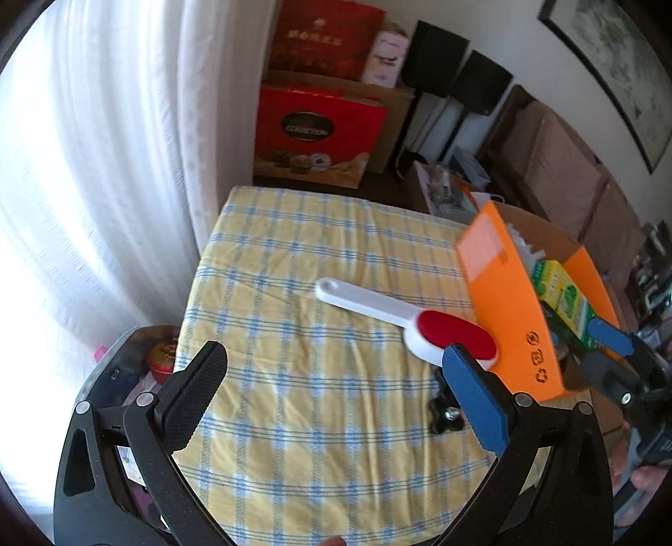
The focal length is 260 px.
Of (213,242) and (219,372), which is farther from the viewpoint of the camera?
(213,242)

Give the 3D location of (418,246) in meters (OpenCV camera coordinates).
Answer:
(0.111, -0.032, 0.325)

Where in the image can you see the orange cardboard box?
(513, 319)

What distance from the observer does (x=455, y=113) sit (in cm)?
82.9

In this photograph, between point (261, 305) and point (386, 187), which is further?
point (386, 187)

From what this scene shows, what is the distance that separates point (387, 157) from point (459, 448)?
71.4 centimetres

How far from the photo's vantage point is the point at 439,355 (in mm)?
210

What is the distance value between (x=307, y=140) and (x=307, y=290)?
1.381 feet

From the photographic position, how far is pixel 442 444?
18.4cm

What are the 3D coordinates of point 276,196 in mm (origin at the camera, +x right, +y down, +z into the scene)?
(-74, -96, 318)

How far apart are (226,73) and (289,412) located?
16.27 inches

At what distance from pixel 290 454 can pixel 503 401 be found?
0.544ft

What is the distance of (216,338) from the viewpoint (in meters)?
0.204

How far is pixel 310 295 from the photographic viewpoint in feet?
0.818

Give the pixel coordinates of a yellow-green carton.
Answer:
(565, 298)

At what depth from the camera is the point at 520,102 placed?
70.6cm

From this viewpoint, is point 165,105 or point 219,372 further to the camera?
point 165,105

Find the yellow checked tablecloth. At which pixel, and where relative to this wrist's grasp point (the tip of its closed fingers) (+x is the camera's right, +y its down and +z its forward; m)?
[319, 420], offset (-0.011, 0.085, 0.052)

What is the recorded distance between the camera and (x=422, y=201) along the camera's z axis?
2.133 ft

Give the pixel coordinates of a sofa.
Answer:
(563,168)

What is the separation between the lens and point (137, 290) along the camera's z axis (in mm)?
360
